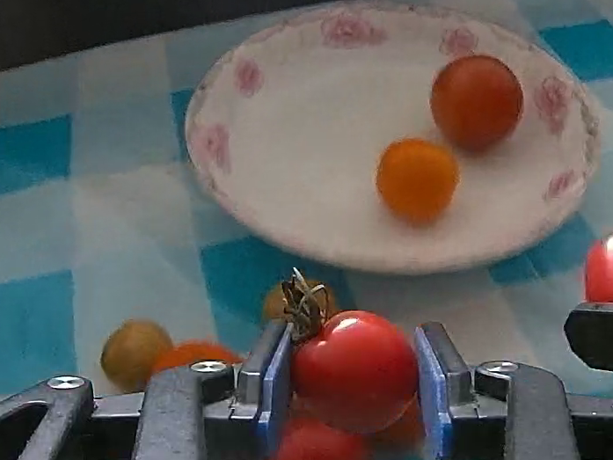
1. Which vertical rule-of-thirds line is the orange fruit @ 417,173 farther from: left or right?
left
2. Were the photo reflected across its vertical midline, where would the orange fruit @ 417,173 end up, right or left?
left
